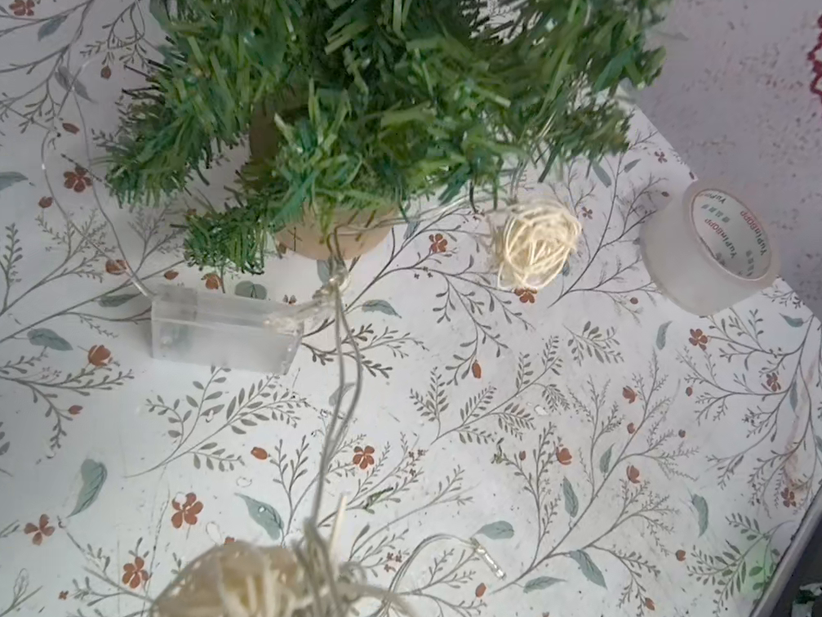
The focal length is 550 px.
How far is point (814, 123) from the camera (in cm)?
50.3
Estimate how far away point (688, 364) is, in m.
0.436
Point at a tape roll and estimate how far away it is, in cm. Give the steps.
Position in the image: (697, 254)
Endpoints: (678, 195), (734, 303)
Span in pixels = sqrt((734 - 678)^2 + (303 - 195)^2) = 122 px
True span ≈ 9.3 cm
Depth = focal length * true span / span in pixels = 550 * 9.3 / 122 = 41.9 cm
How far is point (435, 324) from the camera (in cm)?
37.5
